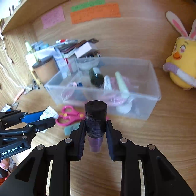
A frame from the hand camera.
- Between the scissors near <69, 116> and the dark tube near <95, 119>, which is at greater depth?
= scissors
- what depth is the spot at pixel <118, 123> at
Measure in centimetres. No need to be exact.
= 19
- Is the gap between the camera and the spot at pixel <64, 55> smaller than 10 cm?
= nope
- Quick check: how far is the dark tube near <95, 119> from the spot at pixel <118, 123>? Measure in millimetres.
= 107
